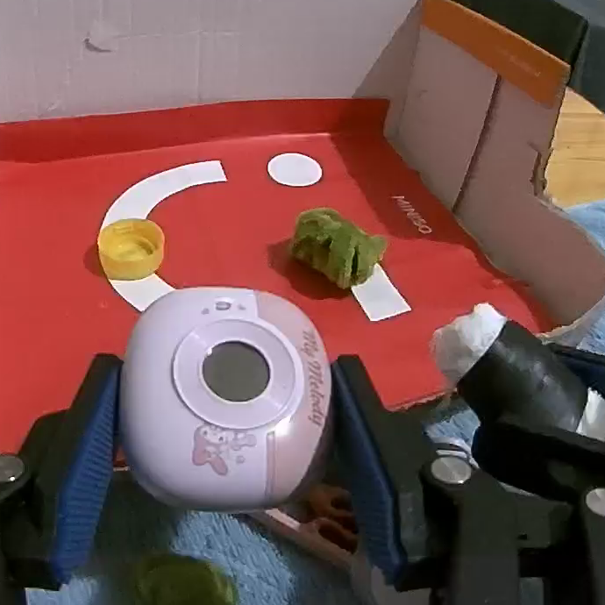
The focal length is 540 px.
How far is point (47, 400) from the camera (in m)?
0.187
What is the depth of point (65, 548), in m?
0.068
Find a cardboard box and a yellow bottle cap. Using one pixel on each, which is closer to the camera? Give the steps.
Cardboard box: pixel (471, 91), depth ≈ 27.6 cm
Yellow bottle cap: pixel (130, 245), depth ≈ 24.9 cm
Comparison: 24.9 < 27.6
Answer: yellow bottle cap
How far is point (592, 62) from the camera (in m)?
0.779
